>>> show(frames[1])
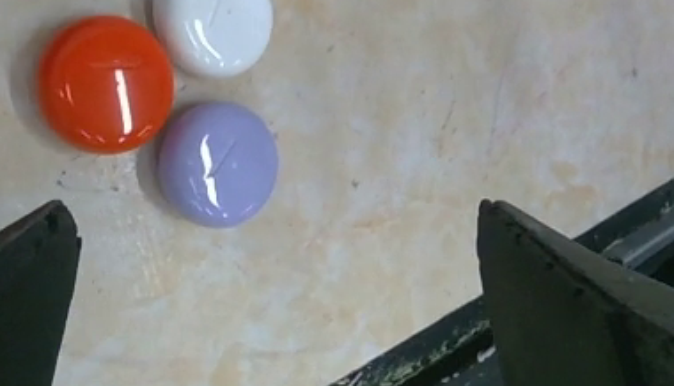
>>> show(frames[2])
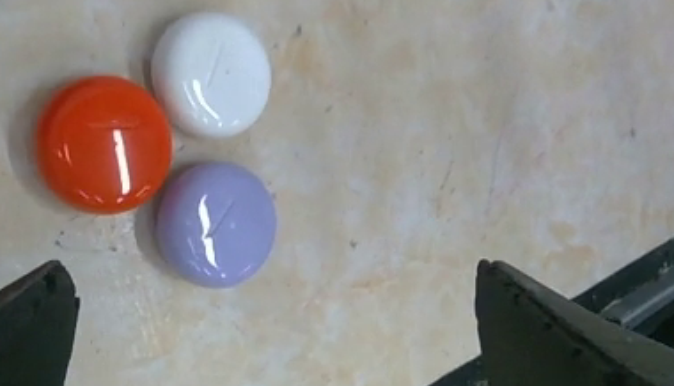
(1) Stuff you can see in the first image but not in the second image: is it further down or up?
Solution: down
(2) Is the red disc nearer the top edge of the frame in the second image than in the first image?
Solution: no
